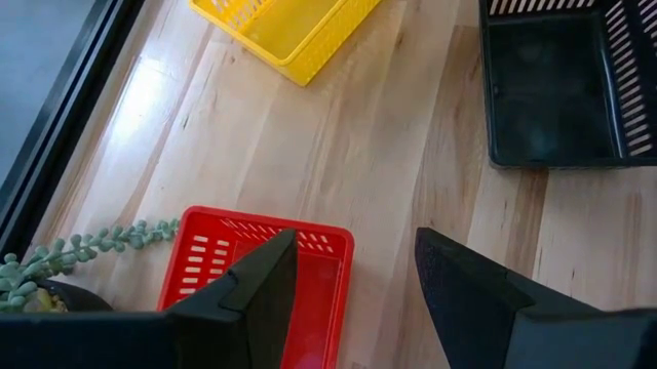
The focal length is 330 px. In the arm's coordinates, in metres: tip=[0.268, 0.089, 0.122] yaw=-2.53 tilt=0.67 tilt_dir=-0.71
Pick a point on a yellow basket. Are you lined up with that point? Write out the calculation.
Yellow basket: at (293, 31)
Spot straight below the gripper: (383, 269)
Error right in the image ≈ -0.073 m
Error up in the image ≈ 0.217 m
Image right, in the arm's axes = (cos(yaw), sin(yaw)) = (cos(-2.53), sin(-2.53)) = (-0.819, -0.574)
Image up, in the arm's axes = (-sin(yaw), cos(yaw)) = (0.574, -0.819)
Move = error right · image right + error up · image up = -0.073 · (-0.819, -0.574) + 0.217 · (0.574, -0.819) = (0.184, -0.136) m
New position = tip + move = (0.268, 0.089) + (0.184, -0.136) = (0.452, -0.047) m
Distance to move = √(0.184² + (-0.136)²) = 0.229 m
Lined up (within 0.02 m)? 0.229 ≥ 0.02, so no
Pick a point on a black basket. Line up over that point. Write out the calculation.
Black basket: at (569, 49)
Spot straight below the gripper: (383, 269)
Error right in the image ≈ 0.152 m
Error up in the image ≈ 0.163 m
Image right, in the arm's axes = (cos(yaw), sin(yaw)) = (cos(-2.53), sin(-2.53)) = (-0.819, -0.574)
Image up, in the arm's axes = (-sin(yaw), cos(yaw)) = (0.574, -0.819)
Move = error right · image right + error up · image up = 0.152 · (-0.819, -0.574) + 0.163 · (0.574, -0.819) = (-0.031, -0.221) m
New position = tip + move = (0.268, 0.089) + (-0.031, -0.221) = (0.237, -0.132) m
Distance to move = √((-0.031)² + (-0.221)²) = 0.223 m
Lined up before moving (within 0.02 m)? 0.223 ≥ 0.02, so no
